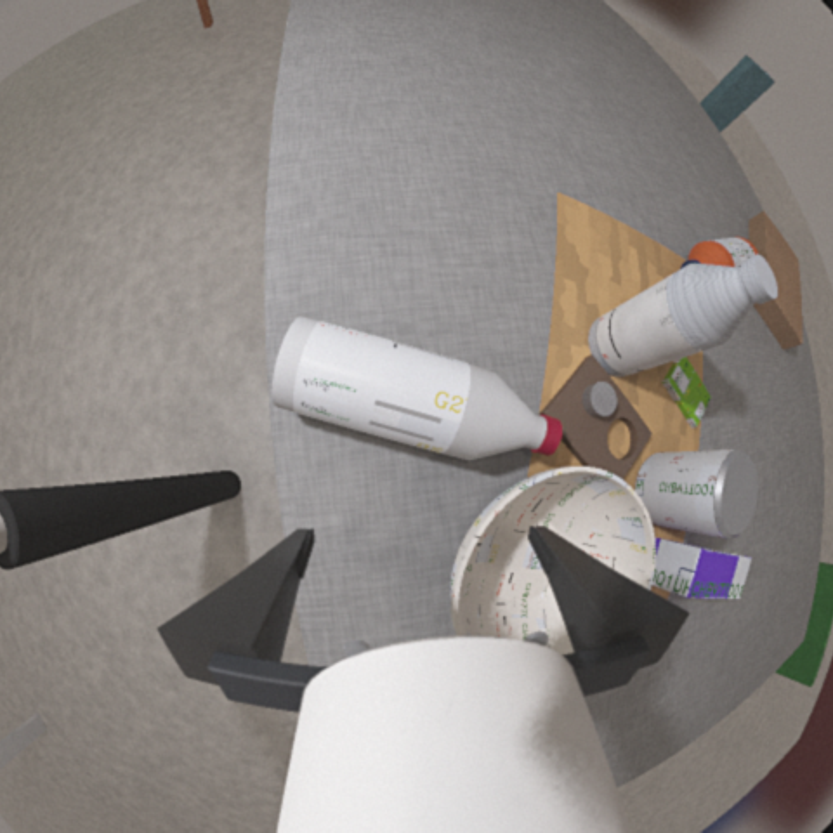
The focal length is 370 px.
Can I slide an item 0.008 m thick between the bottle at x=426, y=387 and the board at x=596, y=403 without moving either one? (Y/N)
Y
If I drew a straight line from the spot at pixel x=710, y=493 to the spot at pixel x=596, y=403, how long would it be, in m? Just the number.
0.126
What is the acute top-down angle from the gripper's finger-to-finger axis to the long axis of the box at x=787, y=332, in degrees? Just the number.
57
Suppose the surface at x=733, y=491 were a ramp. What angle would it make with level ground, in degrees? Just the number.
0
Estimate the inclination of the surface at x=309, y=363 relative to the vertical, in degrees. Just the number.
83
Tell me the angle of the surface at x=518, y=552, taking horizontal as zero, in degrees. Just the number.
0
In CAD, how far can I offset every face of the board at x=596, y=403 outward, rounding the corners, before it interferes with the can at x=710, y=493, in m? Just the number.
0.015
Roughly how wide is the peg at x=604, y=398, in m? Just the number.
0.030
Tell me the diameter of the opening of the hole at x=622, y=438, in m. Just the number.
0.040
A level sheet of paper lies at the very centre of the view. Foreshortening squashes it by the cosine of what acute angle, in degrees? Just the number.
10
